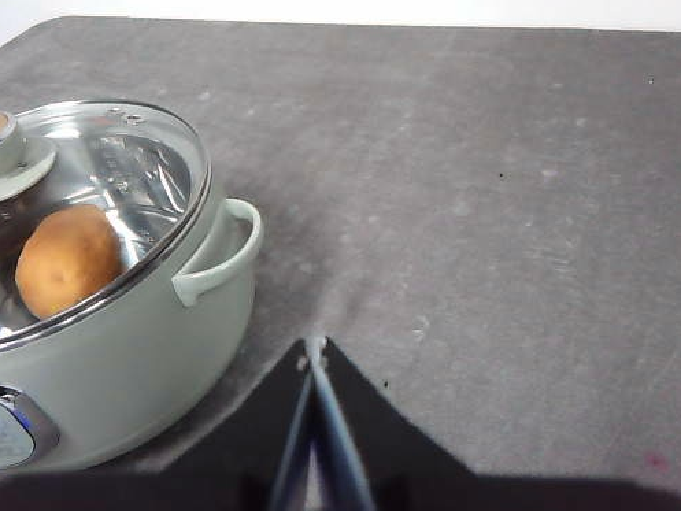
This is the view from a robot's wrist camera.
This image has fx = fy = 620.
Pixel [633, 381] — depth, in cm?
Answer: 39.1 cm.
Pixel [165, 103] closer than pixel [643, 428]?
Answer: No.
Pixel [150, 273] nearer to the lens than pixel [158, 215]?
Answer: Yes.
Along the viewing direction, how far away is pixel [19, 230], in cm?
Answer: 44.5 cm.
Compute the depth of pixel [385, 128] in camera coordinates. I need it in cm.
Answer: 62.7 cm.
